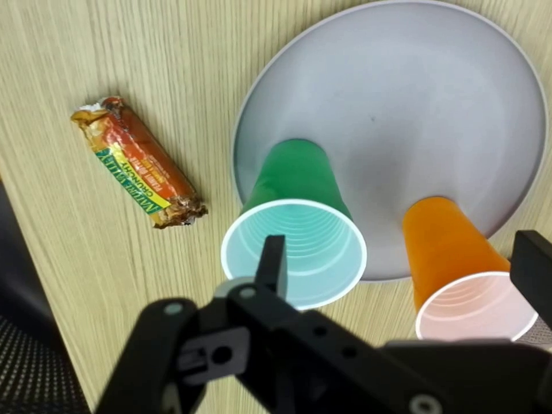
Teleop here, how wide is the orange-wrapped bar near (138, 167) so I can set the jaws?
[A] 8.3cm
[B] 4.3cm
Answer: B
